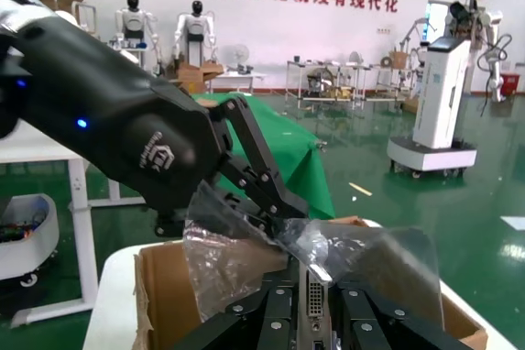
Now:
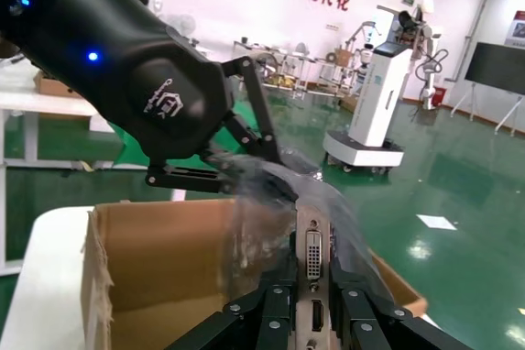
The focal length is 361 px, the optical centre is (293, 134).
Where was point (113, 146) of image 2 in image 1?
hidden
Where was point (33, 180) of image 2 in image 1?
[118, 217]
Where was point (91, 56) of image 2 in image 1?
[79, 123]
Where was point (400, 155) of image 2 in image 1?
[473, 153]
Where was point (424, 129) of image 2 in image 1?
[500, 121]
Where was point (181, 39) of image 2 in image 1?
[170, 90]
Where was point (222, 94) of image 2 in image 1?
[212, 140]
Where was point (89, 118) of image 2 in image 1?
hidden
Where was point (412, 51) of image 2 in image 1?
[471, 42]
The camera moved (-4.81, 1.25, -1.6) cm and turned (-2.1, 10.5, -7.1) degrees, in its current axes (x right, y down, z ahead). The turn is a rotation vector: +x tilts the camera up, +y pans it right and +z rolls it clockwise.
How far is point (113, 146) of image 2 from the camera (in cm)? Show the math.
In image 1: hidden, so can't triangulate
Depth ~ 262.3 cm
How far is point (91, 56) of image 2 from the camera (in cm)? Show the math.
In image 1: (79, 123)
Lens distortion: small
Corrected for the turn = (79, 123) rotated by (2.1, -10.5, 7.1) degrees = (-19, 72)
Parallax in x = -19 - 91 = -110 px
Pixels from centre = -19 - 293 = -312 px
Depth = (focal length * move right - pixels from centre * move ahead) / parallax = (361 * (-4.81) - (-312) * (-1.6)) / (-110) = (-1736.41 - 499.2) / (-110) = -2235.61 / (-110) = 20.3 cm
